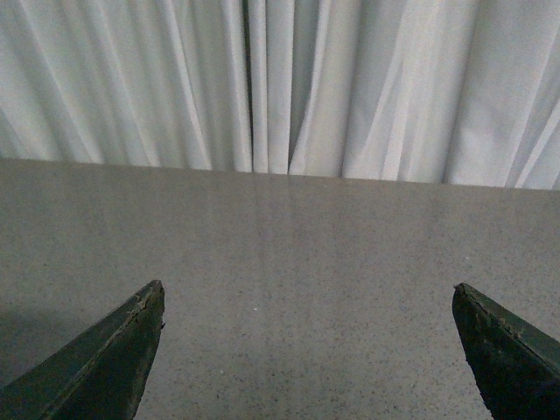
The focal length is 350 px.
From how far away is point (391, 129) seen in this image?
56.2 cm

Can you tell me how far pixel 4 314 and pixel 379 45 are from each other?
580 millimetres

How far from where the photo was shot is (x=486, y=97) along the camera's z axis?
1.667 feet

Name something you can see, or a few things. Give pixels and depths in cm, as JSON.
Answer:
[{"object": "white pleated curtain", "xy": [280, 79], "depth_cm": 55.6}]

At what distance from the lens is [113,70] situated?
24.60 inches

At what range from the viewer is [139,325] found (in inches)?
3.25

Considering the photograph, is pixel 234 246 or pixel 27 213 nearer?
pixel 234 246

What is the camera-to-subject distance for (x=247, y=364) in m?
0.319

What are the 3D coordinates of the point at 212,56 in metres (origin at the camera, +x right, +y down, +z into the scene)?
(-0.116, -0.269, 0.591)

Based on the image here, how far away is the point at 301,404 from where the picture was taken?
0.286m

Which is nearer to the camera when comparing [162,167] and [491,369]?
[491,369]

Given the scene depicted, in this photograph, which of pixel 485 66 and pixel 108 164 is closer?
pixel 485 66

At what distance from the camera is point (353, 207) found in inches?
21.88

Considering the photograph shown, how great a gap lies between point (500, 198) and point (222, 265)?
1.500 feet

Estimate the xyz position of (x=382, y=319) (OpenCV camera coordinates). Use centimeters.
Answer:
(10.7, 11.0, 36.2)

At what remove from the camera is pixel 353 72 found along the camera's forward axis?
0.545 meters

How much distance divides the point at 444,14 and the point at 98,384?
0.580m

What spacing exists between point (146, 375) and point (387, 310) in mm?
326
